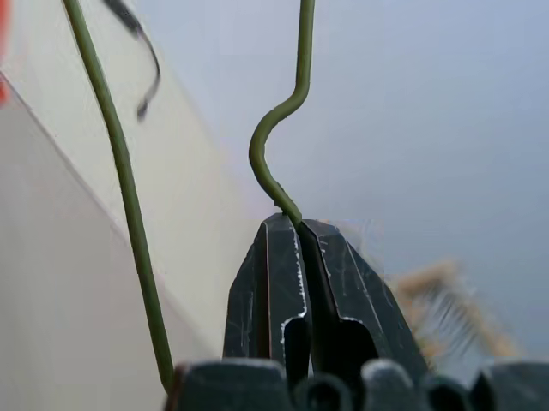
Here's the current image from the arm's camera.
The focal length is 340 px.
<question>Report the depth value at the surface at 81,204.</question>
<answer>0.327 m</answer>
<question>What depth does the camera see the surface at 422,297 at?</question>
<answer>0.517 m</answer>
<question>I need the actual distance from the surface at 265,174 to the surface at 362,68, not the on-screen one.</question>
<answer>0.575 m</answer>
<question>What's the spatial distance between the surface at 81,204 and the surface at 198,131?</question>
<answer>0.328 m</answer>
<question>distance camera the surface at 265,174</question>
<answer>0.093 m</answer>
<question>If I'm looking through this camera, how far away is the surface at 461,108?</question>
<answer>0.594 m</answer>
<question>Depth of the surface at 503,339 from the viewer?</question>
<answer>0.395 m</answer>
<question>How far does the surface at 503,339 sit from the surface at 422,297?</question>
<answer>0.130 m</answer>
